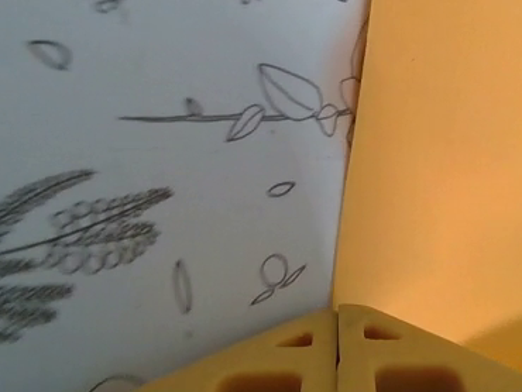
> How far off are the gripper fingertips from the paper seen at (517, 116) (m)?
Approx. 0.051 m.
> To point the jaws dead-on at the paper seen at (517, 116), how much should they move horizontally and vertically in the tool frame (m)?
Right by 0.033 m, then up by 0.029 m.
